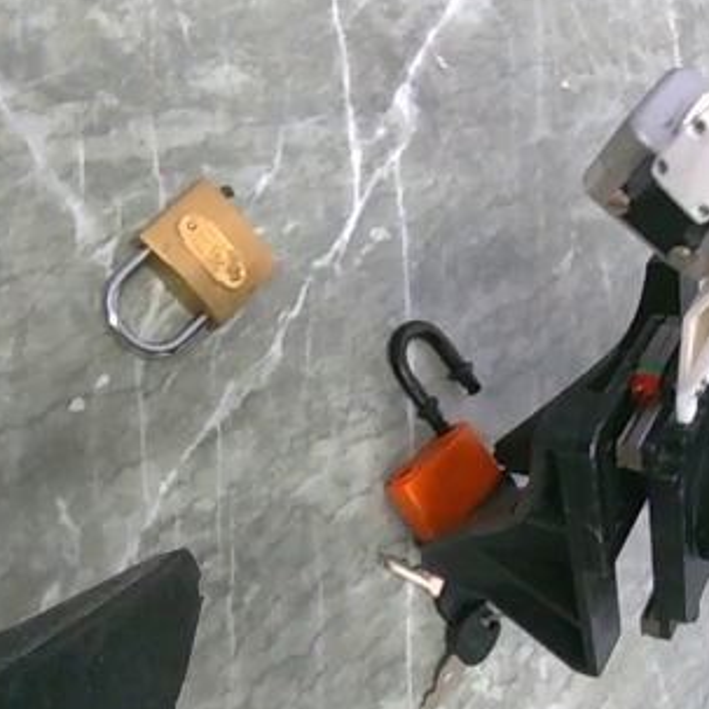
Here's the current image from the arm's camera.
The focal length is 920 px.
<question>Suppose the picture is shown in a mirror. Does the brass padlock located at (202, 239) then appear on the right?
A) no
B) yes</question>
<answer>B) yes</answer>
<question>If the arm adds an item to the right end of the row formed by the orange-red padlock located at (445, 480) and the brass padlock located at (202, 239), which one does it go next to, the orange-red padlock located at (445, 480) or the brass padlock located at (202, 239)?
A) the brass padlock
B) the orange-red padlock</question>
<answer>B) the orange-red padlock</answer>
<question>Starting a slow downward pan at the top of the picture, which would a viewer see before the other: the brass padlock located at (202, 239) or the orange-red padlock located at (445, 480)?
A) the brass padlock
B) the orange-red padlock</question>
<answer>A) the brass padlock</answer>
